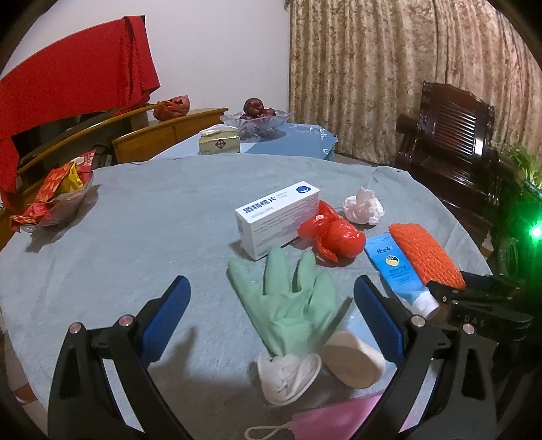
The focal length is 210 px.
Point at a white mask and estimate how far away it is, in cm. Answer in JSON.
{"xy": [288, 376], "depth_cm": 10.4}
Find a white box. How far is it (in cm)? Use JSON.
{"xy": [278, 217], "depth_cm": 22.5}
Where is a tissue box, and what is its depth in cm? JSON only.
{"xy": [219, 142], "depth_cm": 54.2}
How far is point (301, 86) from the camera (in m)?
2.074
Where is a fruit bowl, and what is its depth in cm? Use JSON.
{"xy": [257, 122], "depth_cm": 62.8}
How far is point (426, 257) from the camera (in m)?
0.202
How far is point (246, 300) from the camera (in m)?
0.185
